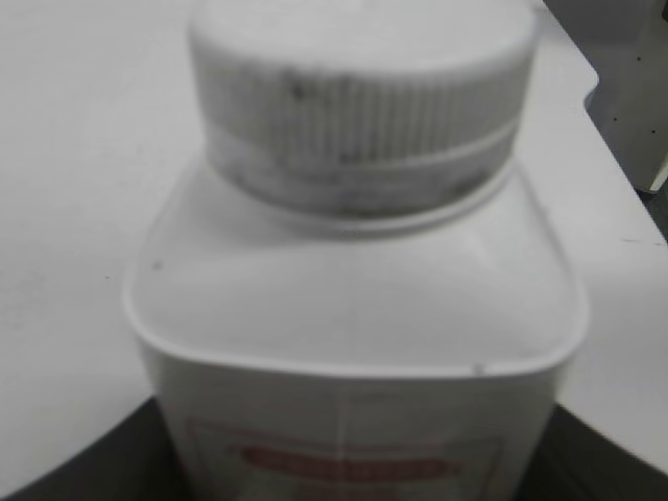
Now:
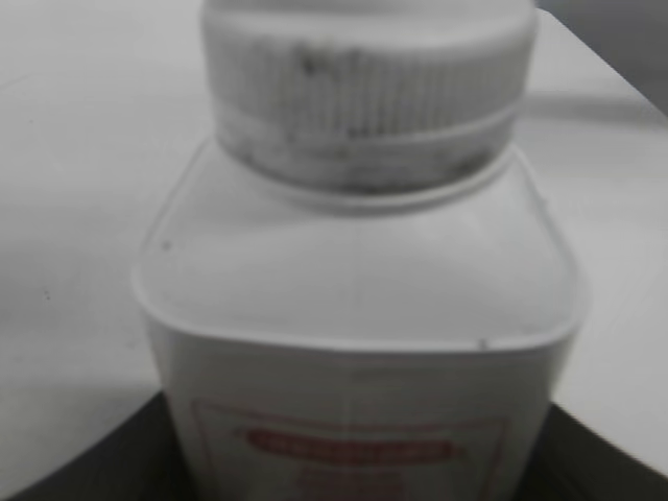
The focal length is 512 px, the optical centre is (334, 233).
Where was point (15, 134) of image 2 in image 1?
[12, 48]
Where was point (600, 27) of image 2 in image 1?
out of view
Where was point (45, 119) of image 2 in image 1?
[36, 39]
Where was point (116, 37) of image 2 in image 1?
out of view
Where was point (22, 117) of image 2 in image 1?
[19, 38]
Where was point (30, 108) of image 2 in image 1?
[26, 32]
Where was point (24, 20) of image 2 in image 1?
out of view
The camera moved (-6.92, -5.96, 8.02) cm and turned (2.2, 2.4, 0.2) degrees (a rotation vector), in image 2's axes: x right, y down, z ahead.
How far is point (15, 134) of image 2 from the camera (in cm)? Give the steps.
In image 1: (12, 48)
Lens distortion: small
With the camera's turn undone = (12, 48) rotated by (-2.2, -2.4, -0.2) degrees = (-15, 66)
Disparity in y = 66 - 134 = -68 px
Pixels from centre = 66 - 233 = -167 px
Depth = (focal length * move down - pixels from centre * move ahead) / disparity = (512 * (-5.96) - (-167) * 8.02) / (-68) = (-3051.52 - (-1339.34)) / (-68) = -1712.18 / (-68) = 25.2 cm
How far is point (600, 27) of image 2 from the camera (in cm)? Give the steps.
In image 1: out of view, so can't triangulate
Depth by eye ~ 59.7 cm
